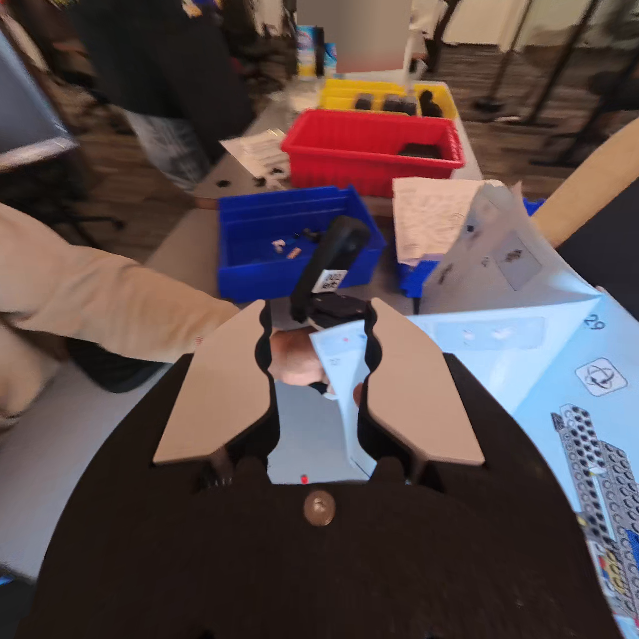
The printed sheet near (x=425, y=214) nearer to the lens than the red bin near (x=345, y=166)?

Yes

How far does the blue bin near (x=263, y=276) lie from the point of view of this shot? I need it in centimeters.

45.2 centimeters

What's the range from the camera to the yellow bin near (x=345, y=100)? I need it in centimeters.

85.6 centimeters

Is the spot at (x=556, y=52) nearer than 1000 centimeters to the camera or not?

Yes

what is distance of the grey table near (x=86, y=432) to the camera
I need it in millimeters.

370 millimeters

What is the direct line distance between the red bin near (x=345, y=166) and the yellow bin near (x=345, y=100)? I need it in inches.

15.6 inches

